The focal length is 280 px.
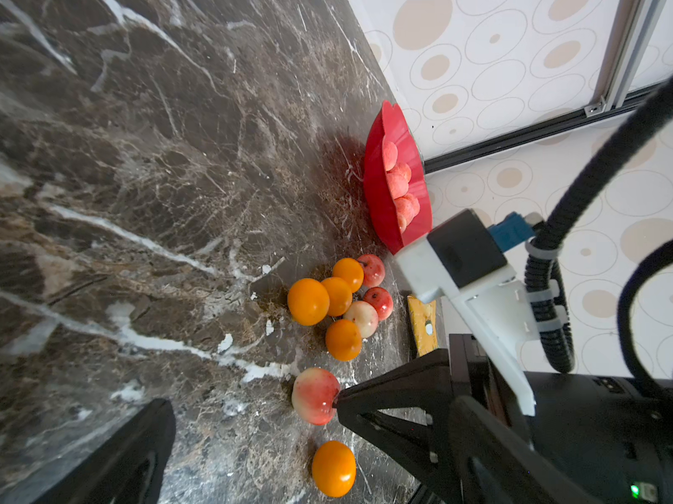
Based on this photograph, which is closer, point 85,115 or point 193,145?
point 85,115

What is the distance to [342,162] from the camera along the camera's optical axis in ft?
1.17

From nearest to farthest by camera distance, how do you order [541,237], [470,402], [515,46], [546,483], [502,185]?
[546,483] < [470,402] < [541,237] < [515,46] < [502,185]

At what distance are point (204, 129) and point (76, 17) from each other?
0.07 m

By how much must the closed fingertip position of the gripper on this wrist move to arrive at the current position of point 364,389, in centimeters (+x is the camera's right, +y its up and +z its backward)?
(2.7, -3.5, -9.6)

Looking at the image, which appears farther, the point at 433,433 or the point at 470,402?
the point at 433,433

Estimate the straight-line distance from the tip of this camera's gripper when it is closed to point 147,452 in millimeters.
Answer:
49

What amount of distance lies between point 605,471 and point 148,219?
0.754 feet

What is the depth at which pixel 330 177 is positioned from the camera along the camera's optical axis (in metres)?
0.32

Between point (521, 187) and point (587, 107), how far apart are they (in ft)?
0.74

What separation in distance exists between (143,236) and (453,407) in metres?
0.15

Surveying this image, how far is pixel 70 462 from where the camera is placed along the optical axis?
0.10 metres

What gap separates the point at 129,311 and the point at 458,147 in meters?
0.96

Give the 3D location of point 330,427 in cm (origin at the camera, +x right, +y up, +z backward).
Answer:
(-0.6, -14.3, -24.6)

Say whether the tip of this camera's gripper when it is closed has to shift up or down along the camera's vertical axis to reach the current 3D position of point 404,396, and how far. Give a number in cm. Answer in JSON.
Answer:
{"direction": "down", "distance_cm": 2.8}

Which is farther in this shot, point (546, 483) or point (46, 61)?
point (46, 61)

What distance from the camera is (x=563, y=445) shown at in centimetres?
13.6

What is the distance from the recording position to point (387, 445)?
7.12 inches

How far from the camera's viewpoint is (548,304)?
151mm

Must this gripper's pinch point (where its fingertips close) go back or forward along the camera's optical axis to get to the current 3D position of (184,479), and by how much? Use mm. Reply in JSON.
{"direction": "forward", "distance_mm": 36}

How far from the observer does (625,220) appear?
72.1 cm

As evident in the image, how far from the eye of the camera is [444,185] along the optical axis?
928 millimetres

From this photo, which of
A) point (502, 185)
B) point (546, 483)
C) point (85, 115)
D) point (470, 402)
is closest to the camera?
point (546, 483)

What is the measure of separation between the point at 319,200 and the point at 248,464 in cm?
21.1

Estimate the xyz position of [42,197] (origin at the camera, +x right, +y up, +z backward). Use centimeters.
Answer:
(-11.4, 2.0, -9.8)

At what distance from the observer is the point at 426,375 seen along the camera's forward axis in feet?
0.56

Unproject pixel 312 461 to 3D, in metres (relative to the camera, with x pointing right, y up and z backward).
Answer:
(-0.019, -0.149, -0.213)
